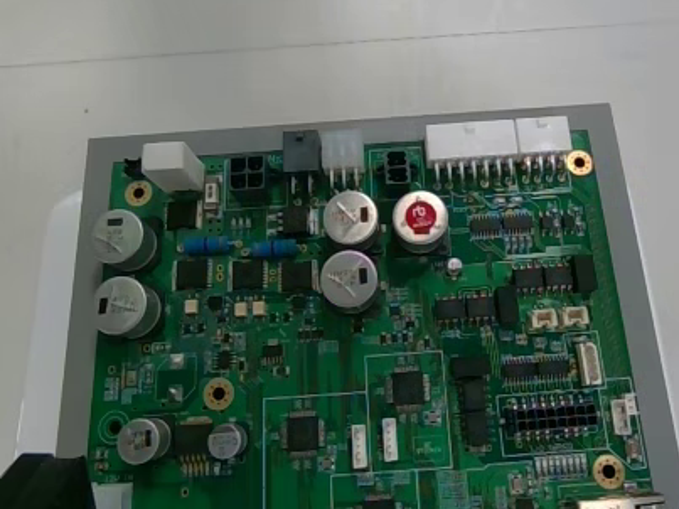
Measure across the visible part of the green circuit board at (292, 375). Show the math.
Actual size ≈ 17.4 cm
Edge pixels: (93, 389), (628, 352)
Size in the image = √((628 - 93)² + (389 - 352)²) = 536 px
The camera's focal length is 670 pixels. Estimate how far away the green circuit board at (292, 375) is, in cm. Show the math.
Distance = focal length × actual size / size in the image = 670 × 17.4 / 536 = 21.7 cm
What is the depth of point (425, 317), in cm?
21.9
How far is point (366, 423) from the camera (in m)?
0.208
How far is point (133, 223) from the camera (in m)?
0.218
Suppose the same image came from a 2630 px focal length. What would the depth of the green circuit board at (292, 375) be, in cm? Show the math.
Distance = focal length × actual size / size in the image = 2630 × 17.4 / 536 = 85.4 cm
